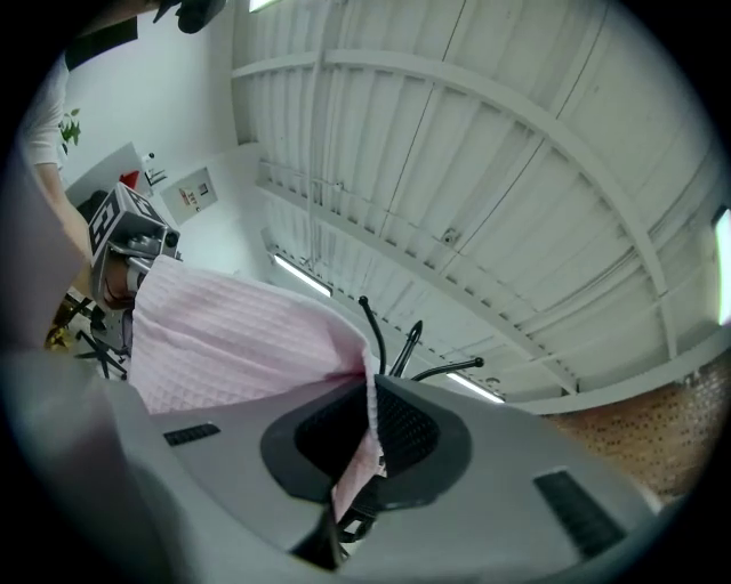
Along the camera's viewing axis, the point at (x=406, y=168) is 114cm out.
From the lens, the point at (x=468, y=310) is about 155cm away.
The estimated depth of the point at (x=444, y=159) from the camera is 95cm.
Checking the point at (x=369, y=267) against the point at (x=254, y=258), the farther from the camera turns out to be the point at (x=254, y=258).
Taking depth into account, the point at (x=480, y=332) and the point at (x=310, y=277) are 242cm apart.
A string stretched from the point at (x=444, y=159) to the point at (x=406, y=168) would measure 30cm.
The real-world distance between the point at (x=468, y=310) and the point at (x=254, y=258) is approximately 359cm.
Checking the point at (x=480, y=332) against the point at (x=310, y=277), the one with less depth is the point at (x=480, y=332).
